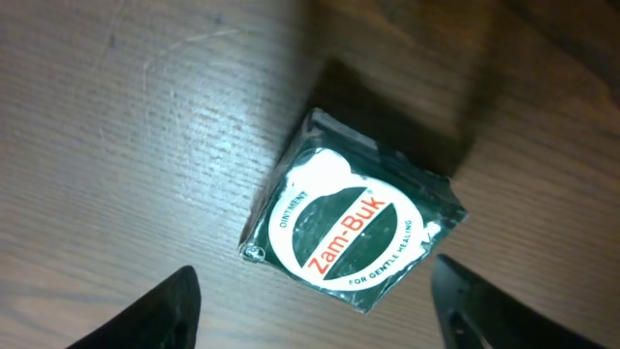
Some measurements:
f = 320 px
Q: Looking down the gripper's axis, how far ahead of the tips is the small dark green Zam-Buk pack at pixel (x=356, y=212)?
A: Looks like 1.7 cm.
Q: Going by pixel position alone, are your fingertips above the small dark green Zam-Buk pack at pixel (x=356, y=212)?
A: No.
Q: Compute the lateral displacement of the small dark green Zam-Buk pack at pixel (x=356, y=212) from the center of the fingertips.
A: About 1.6 cm to the right, I think.
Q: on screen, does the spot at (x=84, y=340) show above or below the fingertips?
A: The spot at (x=84, y=340) appears below the fingertips in the photo.
